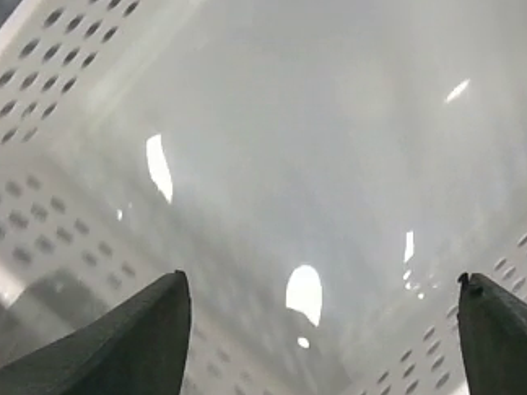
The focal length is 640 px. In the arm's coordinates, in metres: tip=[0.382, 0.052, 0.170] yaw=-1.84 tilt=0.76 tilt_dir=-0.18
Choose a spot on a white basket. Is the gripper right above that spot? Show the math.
White basket: at (252, 85)
Where the gripper would land: (352, 202)
Error right in the picture ≈ -0.046 m
Error up in the picture ≈ 0.055 m
Picture right, in the arm's axes = (cos(yaw), sin(yaw)) = (cos(-1.84), sin(-1.84)) = (-0.266, -0.964)
Picture up, in the arm's axes = (-sin(yaw), cos(yaw)) = (0.964, -0.266)
Move = error right * picture right + error up * picture up = -0.046 * (-0.266, -0.964) + 0.055 * (0.964, -0.266) = (0.065, 0.030) m
New position = tip + move = (0.382, 0.052) + (0.065, 0.030) = (0.447, 0.082) m
Distance to move = sqrt(0.065^2 + 0.030^2) = 0.072 m
Lined up (within 0.02 m)? 0.072 >= 0.02, so no
